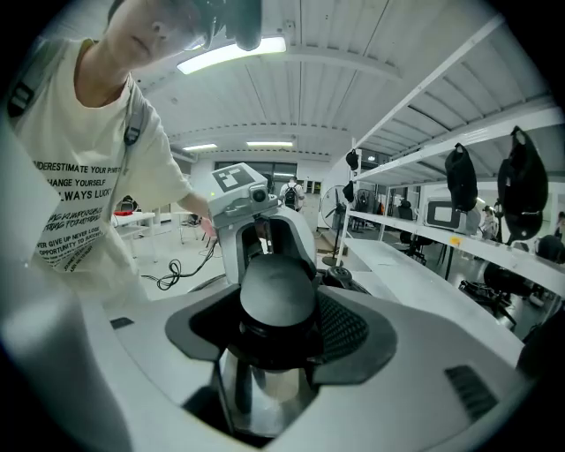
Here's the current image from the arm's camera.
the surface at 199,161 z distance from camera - 4804 mm
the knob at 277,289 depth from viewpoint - 87 mm
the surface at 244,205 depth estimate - 180 mm
